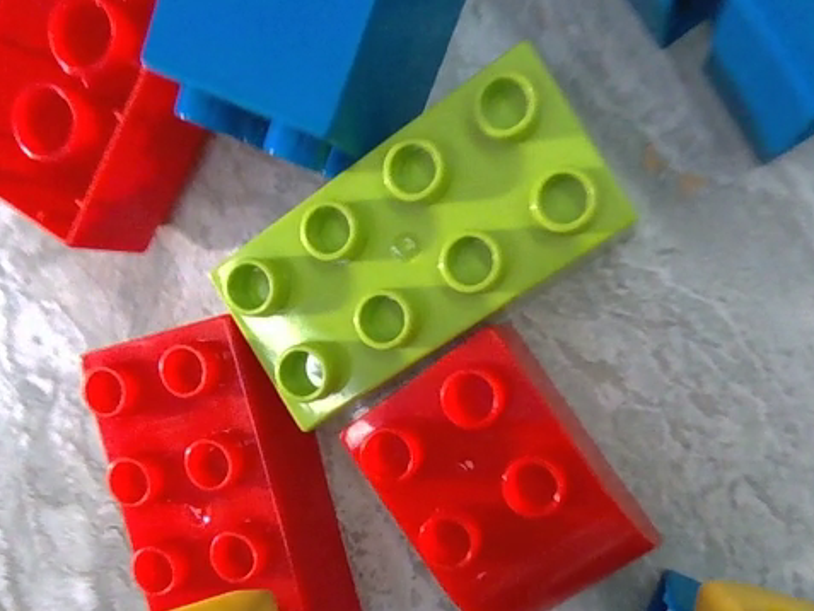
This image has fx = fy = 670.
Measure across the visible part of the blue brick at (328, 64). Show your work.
Physical size ≈ 4.6 cm
Edge pixels: (145, 64), (439, 64)
Size in the image = 439 - 145 = 294 px
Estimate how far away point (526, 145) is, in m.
0.098
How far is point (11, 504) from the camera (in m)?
0.147
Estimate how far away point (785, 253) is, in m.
0.110
